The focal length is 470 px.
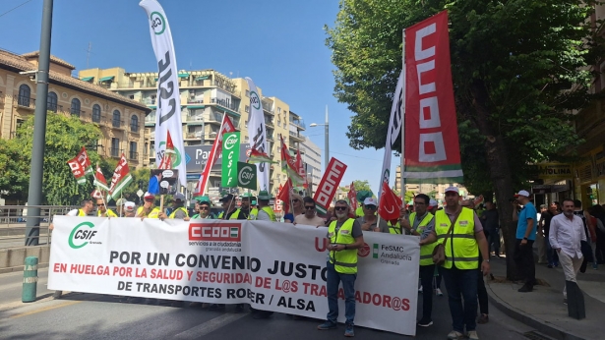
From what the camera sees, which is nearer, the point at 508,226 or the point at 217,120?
the point at 508,226

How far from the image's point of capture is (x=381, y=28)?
12.5 metres

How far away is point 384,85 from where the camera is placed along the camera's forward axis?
46.7 ft

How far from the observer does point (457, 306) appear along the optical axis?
5559 millimetres

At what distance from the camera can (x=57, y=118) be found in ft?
132

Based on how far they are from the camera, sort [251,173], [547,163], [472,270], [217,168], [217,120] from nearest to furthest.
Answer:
[472,270], [251,173], [547,163], [217,168], [217,120]

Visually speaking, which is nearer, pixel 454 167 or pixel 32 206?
pixel 454 167

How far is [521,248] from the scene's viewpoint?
8.80m

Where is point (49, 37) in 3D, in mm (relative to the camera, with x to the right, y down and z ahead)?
(-6479, -3391, 11984)

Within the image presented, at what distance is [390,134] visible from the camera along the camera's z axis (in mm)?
8078

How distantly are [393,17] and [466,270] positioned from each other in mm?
7945

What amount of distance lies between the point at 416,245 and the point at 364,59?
1066 centimetres

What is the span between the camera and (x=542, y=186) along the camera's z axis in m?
21.5

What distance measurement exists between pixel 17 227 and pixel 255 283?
10.2 metres

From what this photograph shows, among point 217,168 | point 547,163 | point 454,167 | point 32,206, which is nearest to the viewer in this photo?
point 454,167

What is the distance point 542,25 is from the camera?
10.4m

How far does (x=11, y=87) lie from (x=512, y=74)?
4655 cm

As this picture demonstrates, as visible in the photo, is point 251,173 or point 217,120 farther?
point 217,120

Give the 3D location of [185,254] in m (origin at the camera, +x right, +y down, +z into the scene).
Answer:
(-1.81, 1.30, 7.24)

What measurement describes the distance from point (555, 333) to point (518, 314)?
2.98ft

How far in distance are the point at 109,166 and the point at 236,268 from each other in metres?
46.1

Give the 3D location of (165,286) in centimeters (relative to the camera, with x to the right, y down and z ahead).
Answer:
(-211, 180, 723)

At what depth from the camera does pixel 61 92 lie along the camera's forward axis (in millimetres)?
50156
